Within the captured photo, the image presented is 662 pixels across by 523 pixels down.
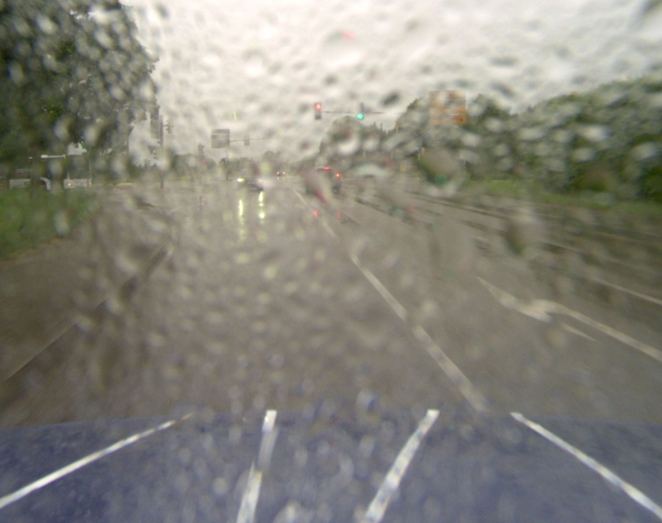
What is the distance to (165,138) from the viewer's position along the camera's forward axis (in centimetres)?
3737

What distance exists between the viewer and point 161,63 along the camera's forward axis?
17.0m

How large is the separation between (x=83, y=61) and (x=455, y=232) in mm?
12802

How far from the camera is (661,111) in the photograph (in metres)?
13.8

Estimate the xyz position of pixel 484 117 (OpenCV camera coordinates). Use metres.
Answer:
(19.85, -19.29, 64.23)

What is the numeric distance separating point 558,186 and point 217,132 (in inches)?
1964

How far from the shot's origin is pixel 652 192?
1504 centimetres

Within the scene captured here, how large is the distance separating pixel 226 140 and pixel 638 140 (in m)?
53.6

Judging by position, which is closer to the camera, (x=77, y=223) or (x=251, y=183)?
(x=77, y=223)

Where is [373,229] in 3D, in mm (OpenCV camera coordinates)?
(949, -828, 12243)

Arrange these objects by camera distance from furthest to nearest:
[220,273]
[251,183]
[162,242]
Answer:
[251,183] → [162,242] → [220,273]

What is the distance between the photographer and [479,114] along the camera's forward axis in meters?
66.4

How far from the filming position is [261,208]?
59.5ft

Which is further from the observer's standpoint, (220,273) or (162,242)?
(162,242)

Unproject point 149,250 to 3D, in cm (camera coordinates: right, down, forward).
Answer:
(-343, -18, 866)

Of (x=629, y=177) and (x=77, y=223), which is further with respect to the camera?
(x=629, y=177)

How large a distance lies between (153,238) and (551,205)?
1367cm

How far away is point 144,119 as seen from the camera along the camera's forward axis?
16.0 metres

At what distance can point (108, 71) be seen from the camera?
14.1m

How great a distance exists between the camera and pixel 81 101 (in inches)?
565

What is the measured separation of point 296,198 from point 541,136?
11.1 m

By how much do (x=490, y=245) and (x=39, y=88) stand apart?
8.80 metres

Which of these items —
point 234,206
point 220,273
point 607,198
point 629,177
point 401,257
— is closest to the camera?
point 220,273
